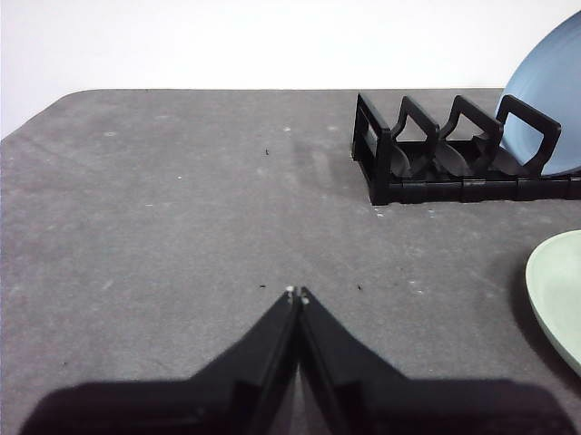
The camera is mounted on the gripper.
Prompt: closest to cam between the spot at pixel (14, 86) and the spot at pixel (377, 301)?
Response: The spot at pixel (377, 301)

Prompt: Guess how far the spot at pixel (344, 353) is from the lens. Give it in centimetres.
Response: About 8.8 cm

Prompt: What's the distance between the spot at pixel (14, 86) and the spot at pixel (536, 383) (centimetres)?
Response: About 84.8 cm

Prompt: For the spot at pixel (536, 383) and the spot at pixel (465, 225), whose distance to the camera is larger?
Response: The spot at pixel (465, 225)

